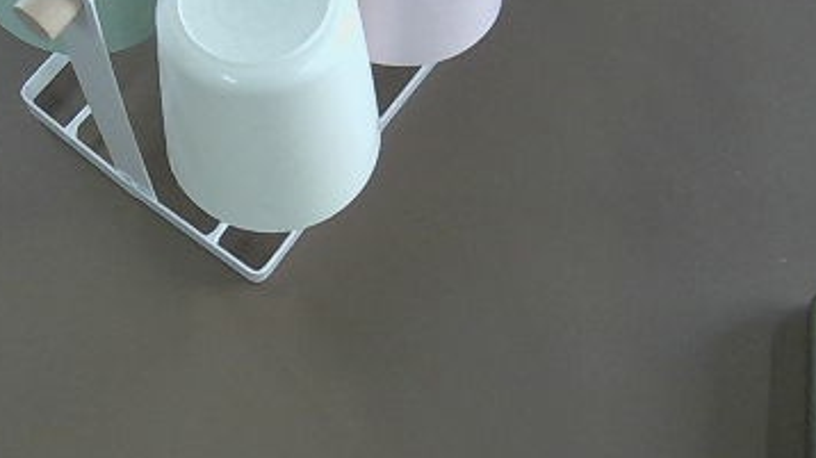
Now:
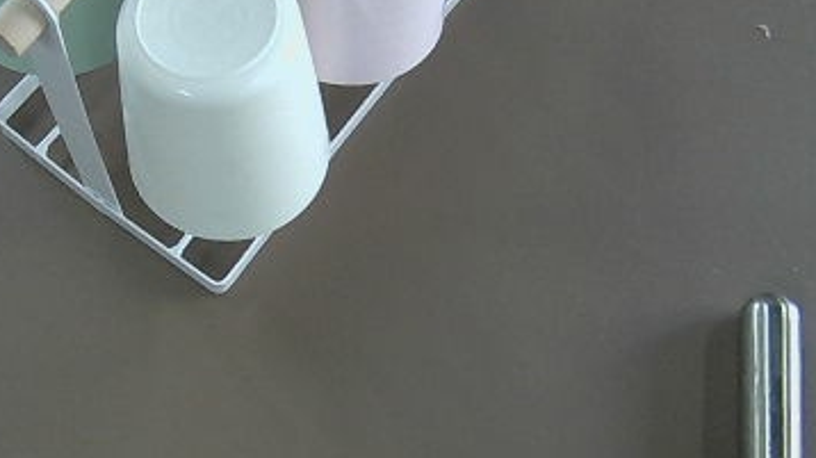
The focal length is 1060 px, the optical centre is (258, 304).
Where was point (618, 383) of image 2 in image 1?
[678, 380]
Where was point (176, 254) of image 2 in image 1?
[212, 241]
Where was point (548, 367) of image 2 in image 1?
[604, 363]
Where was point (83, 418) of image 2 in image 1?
[115, 413]
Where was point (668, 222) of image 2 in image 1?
[733, 208]
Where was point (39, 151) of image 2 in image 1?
[69, 132]
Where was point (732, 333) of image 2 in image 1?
[801, 328]
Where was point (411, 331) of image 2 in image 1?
[459, 324]
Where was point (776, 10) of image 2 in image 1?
out of view
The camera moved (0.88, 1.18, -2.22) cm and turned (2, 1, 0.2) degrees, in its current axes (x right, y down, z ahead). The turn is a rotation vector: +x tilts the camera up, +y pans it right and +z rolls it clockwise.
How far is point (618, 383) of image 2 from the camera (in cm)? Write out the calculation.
Same point in image 1: (678, 380)
Lens distortion: small
With the camera's turn undone = (678, 380) rotated by (-2, -1, -0.2) degrees = (658, 415)
Shift in x = 658 − 618 = 40 px
Pixels from centre = 658 − 258 = 400 px
Depth = (focal length × move right − pixels from centre × move ahead) ÷ shift = (1060 × 0.88 − 400 × (-2.22)) ÷ 40 = (932.8 − (-888)) ÷ 40 = 1820.8 ÷ 40 = 45.5 cm
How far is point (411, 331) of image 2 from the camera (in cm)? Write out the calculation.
Same point in image 1: (459, 324)
Lens distortion: small
With the camera's turn undone = (459, 324) rotated by (-2, -1, -0.2) degrees = (440, 360)
Shift in x = 440 − 411 = 29 px
Pixels from centre = 440 − 258 = 182 px
Depth = (focal length × move right − pixels from centre × move ahead) ÷ shift = (1060 × 0.88 − 182 × (-2.22)) ÷ 29 = (932.8 − (-404.04)) ÷ 29 = 1336.84 ÷ 29 = 46.1 cm
